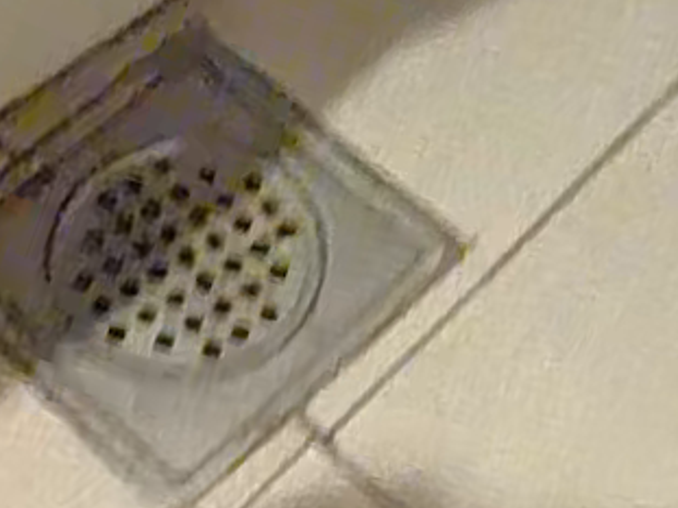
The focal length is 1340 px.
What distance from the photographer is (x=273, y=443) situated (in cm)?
49.2

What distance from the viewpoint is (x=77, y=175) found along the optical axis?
54.4 centimetres

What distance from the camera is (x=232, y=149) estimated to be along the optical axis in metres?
0.553

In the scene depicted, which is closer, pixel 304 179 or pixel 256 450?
pixel 256 450

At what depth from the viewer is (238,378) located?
20.16 inches

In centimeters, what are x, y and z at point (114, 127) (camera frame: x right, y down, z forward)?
(-9.3, -5.3, 55.5)

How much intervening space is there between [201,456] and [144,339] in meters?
0.058

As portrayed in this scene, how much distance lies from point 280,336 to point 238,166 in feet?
0.248

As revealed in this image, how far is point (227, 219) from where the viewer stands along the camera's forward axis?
1.783 feet

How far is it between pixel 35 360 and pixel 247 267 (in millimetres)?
91

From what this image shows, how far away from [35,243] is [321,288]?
0.378ft

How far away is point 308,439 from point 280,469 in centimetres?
1.6

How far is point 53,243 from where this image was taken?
533 millimetres

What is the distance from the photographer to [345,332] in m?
0.519

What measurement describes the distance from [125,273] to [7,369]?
2.37 inches

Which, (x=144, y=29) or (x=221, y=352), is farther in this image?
(x=144, y=29)

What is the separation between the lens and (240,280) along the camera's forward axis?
537mm

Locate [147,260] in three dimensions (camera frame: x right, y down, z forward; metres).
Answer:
(-0.077, 0.003, 0.536)

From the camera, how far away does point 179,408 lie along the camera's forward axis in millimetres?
503

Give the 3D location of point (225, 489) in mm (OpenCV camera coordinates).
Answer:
(-41, 84, 481)
